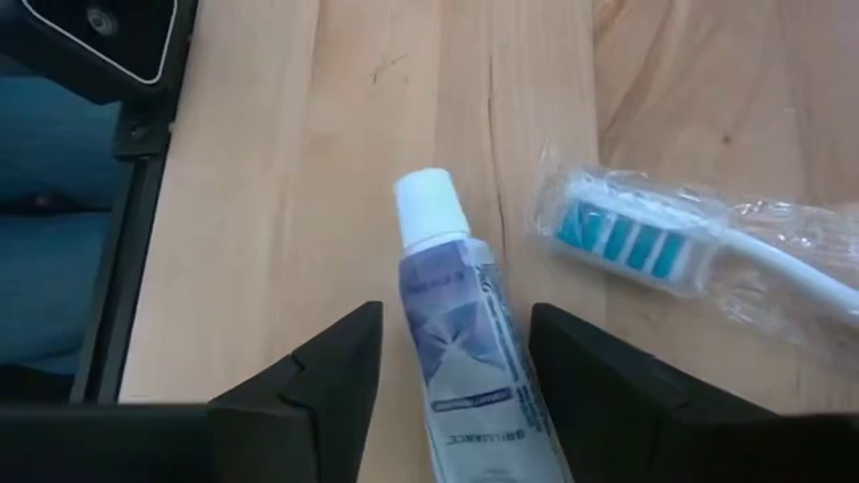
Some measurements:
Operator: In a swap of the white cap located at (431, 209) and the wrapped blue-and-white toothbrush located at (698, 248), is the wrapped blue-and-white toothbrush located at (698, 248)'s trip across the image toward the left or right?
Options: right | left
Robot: left
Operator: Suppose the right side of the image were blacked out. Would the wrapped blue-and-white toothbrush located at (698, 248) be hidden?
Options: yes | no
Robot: yes
